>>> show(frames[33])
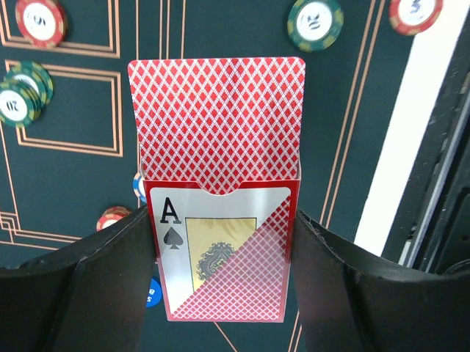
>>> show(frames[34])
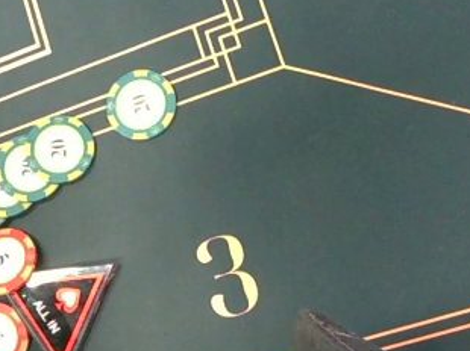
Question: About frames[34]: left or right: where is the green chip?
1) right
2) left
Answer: 2)

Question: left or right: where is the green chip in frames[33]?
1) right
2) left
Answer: 1)

